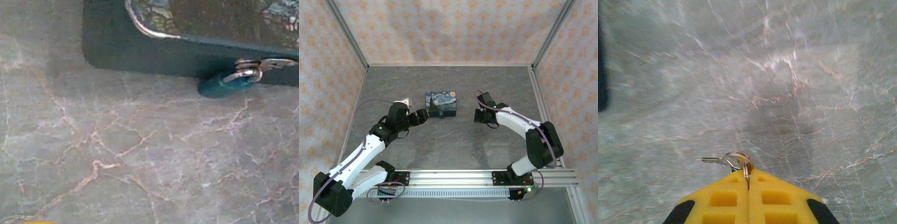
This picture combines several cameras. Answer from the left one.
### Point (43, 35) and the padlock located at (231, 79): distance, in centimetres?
10.4 centimetres

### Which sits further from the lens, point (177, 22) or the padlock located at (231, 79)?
The padlock located at (231, 79)

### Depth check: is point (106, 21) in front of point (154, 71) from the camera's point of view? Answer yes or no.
Yes

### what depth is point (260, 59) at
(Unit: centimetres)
22.5 centimetres

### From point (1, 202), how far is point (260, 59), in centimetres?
14.1 centimetres

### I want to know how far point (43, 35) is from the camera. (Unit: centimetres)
24.7 centimetres

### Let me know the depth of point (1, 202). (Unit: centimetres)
23.1 centimetres

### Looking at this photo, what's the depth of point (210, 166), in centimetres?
27.7 centimetres

